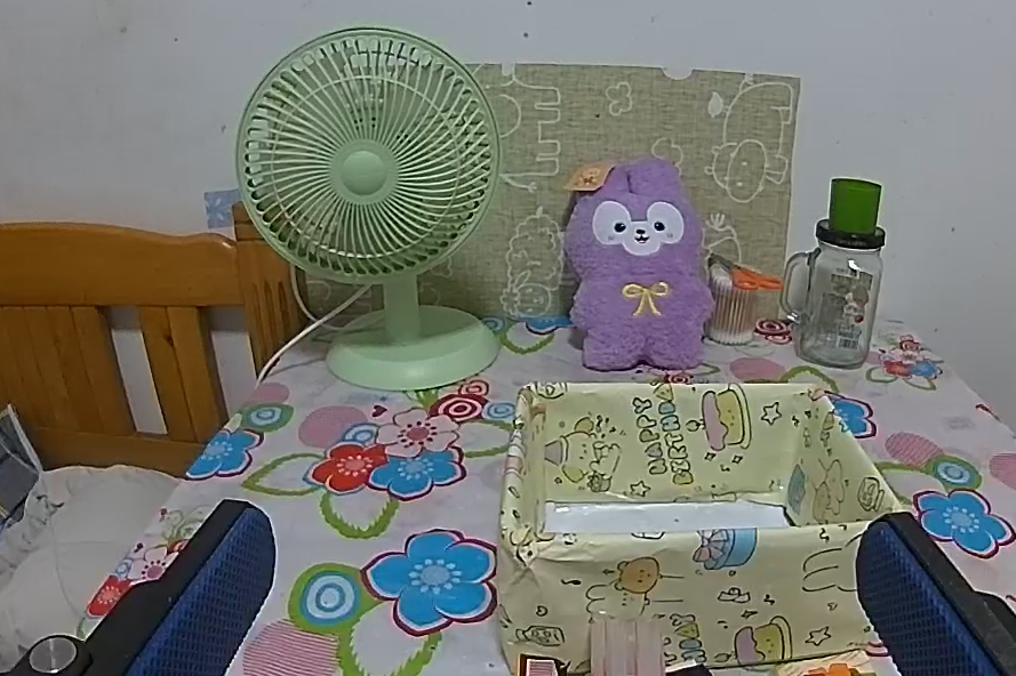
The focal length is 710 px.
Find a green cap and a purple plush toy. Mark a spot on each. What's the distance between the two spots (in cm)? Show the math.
Green cap: at (849, 201), depth ~ 63.7 cm
Purple plush toy: at (633, 236), depth ~ 68.2 cm
Gap in the image plane ~ 21.1 cm
Depth gap = 68.2 - 63.7 = 4.5 cm
Straight-line distance = sqrt(gap in the image plane**2 + depth gap**2) = sqrt(21.1**2 + 4.5**2) = 21.6 cm
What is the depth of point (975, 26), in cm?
69.1
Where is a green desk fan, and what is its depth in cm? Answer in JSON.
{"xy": [367, 144], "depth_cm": 51.4}
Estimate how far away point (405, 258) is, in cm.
58.0
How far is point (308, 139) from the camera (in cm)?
51.6
